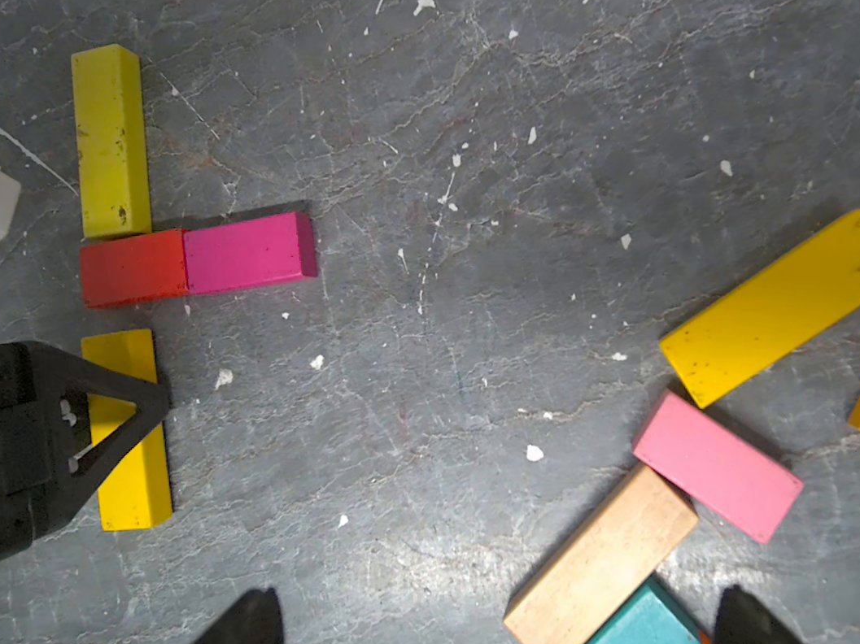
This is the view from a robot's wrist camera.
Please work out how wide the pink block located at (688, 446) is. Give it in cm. 2.9 cm
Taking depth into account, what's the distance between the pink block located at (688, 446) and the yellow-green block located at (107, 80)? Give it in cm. 32.0 cm
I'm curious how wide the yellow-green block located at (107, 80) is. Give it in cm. 3.2 cm
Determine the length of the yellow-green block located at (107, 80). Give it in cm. 9.0 cm
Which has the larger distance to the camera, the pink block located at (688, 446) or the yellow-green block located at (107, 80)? the yellow-green block
